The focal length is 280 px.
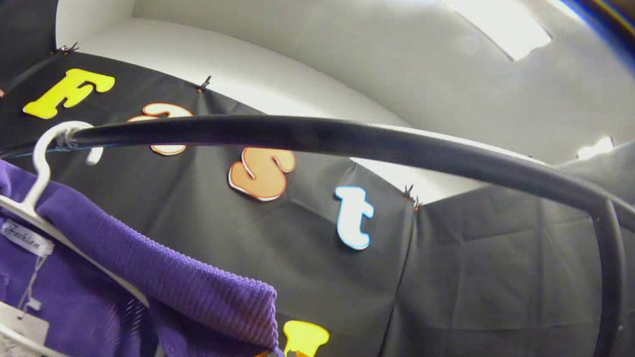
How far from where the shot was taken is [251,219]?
78.5 centimetres

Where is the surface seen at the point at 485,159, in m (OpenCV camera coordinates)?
(0.070, -0.013, 0.098)

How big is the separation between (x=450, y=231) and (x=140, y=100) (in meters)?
1.389

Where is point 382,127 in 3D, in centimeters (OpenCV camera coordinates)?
(2.6, -2.4, 10.8)

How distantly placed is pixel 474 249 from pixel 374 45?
4.941 feet

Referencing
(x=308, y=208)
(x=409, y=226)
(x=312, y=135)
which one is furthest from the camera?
(x=409, y=226)

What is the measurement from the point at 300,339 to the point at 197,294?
0.696m

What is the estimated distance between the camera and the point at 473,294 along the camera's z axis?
811mm

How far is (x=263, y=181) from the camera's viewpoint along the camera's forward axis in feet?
2.876

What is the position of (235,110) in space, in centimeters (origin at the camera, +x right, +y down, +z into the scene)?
(-30.1, -30.9, 98.0)

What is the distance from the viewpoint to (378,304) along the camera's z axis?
90.2 cm

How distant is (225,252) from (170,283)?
628mm

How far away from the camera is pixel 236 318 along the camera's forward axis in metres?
0.111

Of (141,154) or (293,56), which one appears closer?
(141,154)

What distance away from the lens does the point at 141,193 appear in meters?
0.633

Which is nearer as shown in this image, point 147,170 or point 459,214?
point 147,170

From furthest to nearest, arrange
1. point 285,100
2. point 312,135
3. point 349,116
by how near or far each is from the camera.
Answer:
point 349,116 > point 285,100 > point 312,135

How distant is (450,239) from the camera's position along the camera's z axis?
108.2 cm

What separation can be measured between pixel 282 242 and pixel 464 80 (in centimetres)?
174.9

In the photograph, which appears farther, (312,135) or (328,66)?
(328,66)

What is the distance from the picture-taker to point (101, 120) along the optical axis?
26.00 inches

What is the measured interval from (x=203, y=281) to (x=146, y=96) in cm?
97.4

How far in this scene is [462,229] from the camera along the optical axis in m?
1.070
